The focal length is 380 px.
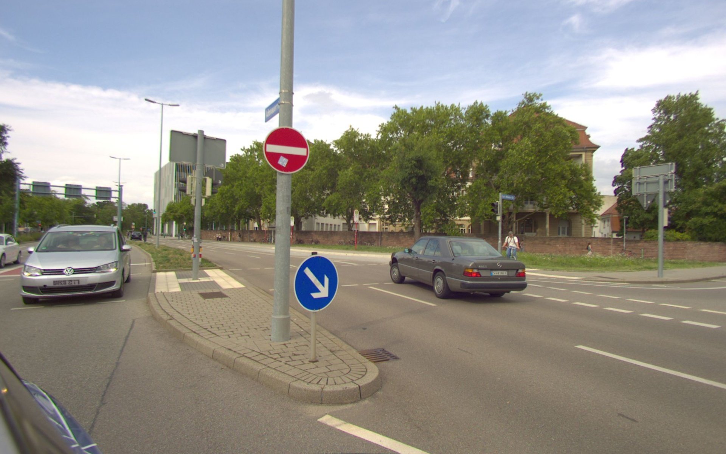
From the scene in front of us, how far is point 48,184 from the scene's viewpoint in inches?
1897

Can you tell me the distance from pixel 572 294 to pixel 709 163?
59.5m

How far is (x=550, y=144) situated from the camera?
136 feet

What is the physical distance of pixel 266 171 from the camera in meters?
60.9

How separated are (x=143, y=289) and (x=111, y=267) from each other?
4.27 ft

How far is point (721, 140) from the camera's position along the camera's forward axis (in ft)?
157

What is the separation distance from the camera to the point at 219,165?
487 inches

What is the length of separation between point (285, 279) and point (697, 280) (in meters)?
18.4

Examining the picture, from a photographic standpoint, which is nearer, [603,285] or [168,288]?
[168,288]

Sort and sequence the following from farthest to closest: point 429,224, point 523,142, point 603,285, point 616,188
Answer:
1. point 616,188
2. point 429,224
3. point 523,142
4. point 603,285

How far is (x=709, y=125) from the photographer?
5232cm

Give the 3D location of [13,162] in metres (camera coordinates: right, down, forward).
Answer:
(-49.28, -8.87, 54.01)

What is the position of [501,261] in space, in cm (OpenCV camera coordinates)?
(288, 71, 754)

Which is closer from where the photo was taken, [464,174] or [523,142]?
[523,142]

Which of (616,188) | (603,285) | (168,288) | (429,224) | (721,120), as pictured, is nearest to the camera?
(168,288)

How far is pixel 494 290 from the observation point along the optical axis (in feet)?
24.1

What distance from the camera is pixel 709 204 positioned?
46.8 meters

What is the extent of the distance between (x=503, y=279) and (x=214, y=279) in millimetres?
8634

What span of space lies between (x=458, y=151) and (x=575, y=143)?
13.6 meters

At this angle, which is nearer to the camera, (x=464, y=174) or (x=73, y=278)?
(x=73, y=278)

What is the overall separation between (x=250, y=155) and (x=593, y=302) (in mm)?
66159

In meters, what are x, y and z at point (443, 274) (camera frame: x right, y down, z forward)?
(1.97, 1.07, 8.62)

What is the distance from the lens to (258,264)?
58.0 ft
